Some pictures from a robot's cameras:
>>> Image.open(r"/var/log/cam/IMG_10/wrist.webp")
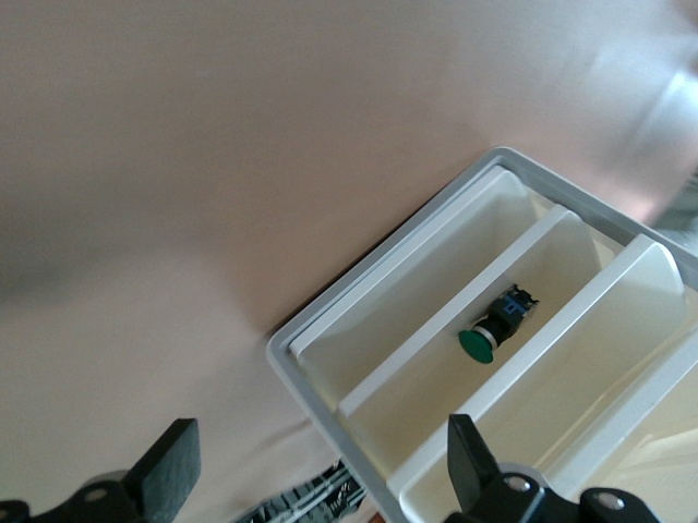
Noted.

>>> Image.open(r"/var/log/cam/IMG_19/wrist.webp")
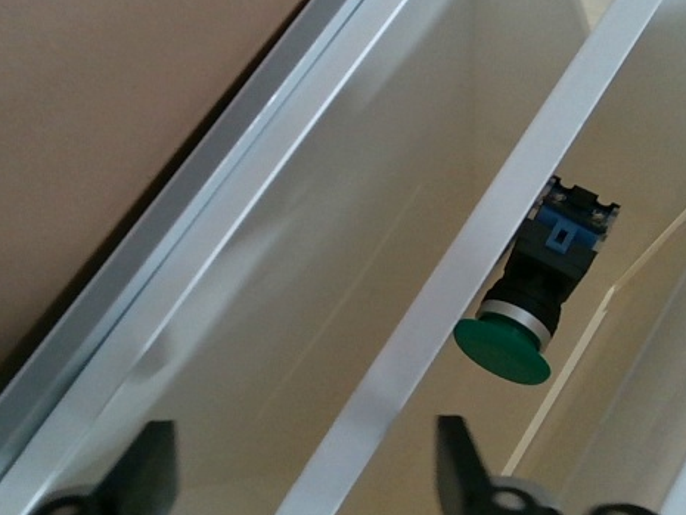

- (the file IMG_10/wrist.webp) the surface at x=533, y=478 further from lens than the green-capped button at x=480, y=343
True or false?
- False.
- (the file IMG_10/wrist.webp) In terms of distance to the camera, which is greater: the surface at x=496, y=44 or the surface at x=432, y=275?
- The surface at x=432, y=275.
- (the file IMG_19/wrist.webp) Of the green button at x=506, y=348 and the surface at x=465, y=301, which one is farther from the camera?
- The green button at x=506, y=348.
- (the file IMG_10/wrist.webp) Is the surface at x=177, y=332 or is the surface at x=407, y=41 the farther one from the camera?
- The surface at x=177, y=332.
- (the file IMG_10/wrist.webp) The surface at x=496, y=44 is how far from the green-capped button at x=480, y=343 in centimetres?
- 24.1 centimeters.
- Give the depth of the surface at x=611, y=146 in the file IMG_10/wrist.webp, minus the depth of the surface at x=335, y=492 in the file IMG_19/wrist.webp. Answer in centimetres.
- 44.4 centimeters.
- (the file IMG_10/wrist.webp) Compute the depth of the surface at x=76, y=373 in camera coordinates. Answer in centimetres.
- 26.2 centimeters.
